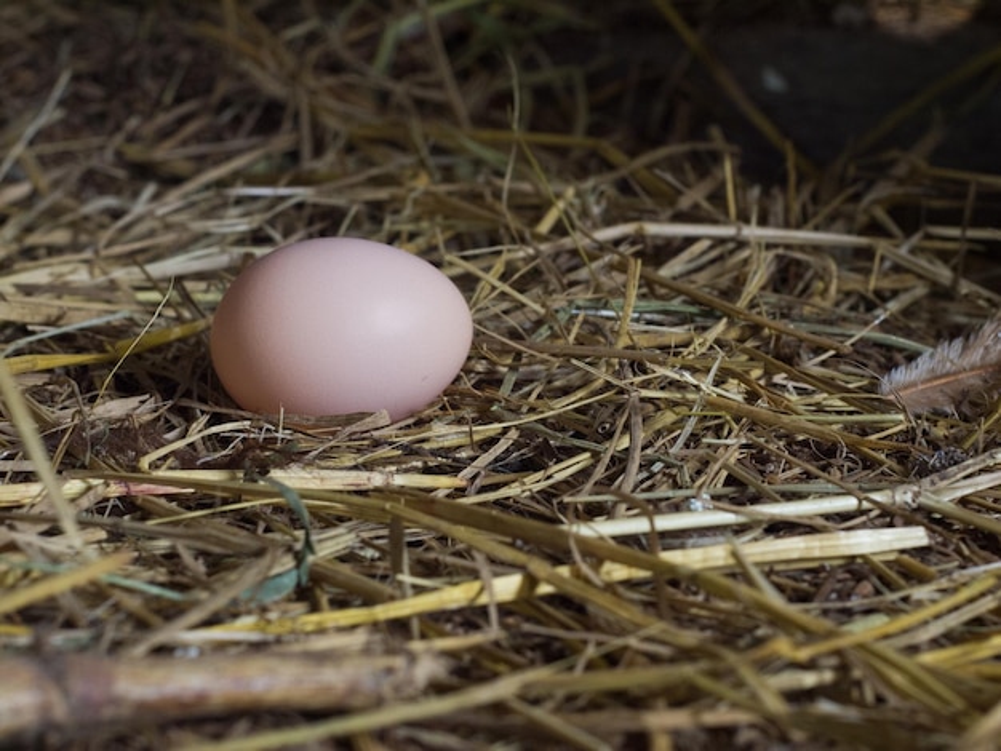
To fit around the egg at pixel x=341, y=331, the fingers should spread 38 millimetres.
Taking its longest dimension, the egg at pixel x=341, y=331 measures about 56 millimetres.
